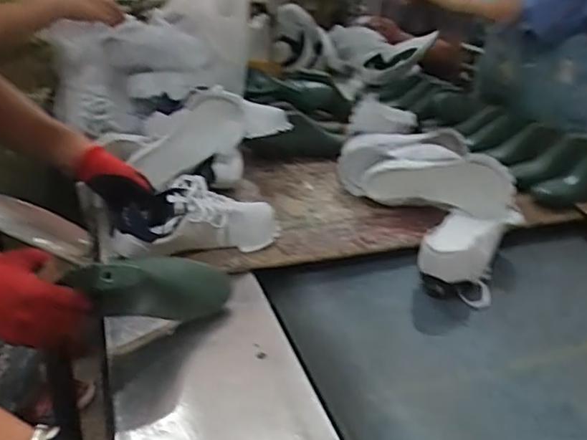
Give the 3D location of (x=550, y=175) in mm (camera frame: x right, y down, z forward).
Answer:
(569, -99, 1242)

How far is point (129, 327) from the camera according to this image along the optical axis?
782 millimetres

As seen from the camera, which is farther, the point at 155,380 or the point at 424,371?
the point at 424,371

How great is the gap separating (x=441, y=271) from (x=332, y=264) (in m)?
0.188

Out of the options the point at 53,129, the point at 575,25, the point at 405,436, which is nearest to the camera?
the point at 405,436

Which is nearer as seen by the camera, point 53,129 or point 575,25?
point 53,129

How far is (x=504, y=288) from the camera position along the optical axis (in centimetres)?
96.8

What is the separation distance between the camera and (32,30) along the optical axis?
116.2 cm

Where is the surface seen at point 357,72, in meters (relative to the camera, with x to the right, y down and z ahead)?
(0.231, -0.536, 2.020)

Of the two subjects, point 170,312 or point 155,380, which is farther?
point 170,312

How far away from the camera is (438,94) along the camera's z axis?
5.021ft

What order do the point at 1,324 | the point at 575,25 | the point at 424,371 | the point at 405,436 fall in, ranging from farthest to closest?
the point at 575,25 > the point at 424,371 > the point at 405,436 > the point at 1,324

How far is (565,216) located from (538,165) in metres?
0.163

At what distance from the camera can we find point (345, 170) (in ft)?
3.885

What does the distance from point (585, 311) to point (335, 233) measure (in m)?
0.438

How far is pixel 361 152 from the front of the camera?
1.137 metres

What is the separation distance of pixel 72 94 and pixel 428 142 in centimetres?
80.4

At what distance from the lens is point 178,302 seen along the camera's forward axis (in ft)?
2.584

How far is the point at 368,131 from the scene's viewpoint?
1324 mm

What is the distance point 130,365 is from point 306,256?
38.2 centimetres

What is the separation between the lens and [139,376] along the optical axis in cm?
69.3

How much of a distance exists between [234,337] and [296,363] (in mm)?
100

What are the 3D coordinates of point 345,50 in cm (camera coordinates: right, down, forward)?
(18.8, -61.1, 200.0)
